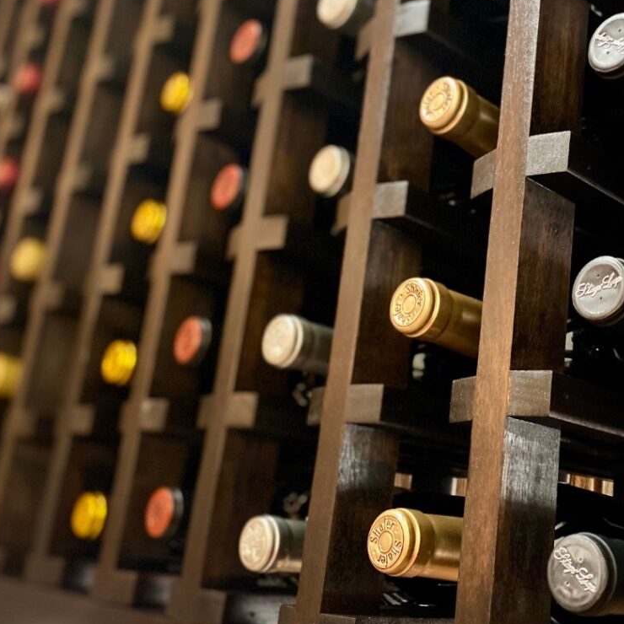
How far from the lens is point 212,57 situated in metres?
0.87

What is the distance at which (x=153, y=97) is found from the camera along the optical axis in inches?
39.3

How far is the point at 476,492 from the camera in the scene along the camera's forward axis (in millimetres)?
496

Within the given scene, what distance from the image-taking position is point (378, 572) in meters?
0.60

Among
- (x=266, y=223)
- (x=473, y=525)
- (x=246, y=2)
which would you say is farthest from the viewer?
(x=246, y=2)

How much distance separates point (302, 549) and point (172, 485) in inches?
8.9

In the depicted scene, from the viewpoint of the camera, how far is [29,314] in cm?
115

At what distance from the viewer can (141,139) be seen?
96 cm

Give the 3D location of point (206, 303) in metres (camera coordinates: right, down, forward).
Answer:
(-0.10, -0.01, 0.85)

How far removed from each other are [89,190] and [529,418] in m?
0.71

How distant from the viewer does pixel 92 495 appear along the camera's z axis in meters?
0.92

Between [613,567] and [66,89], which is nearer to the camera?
[613,567]

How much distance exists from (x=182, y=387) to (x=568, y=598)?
1.54 feet

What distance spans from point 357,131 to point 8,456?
515 mm

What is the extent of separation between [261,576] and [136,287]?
1.10ft

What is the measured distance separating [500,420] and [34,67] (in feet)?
3.37

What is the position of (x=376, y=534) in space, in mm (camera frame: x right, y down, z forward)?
(37, 128, 532)

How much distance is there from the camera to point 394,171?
638 millimetres

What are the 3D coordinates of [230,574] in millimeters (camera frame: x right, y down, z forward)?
(-61, 198, 703)

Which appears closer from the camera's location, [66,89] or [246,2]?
[246,2]

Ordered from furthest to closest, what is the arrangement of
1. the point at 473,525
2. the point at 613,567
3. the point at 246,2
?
the point at 246,2 → the point at 473,525 → the point at 613,567

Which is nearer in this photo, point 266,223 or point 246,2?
point 266,223

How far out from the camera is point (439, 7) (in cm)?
66
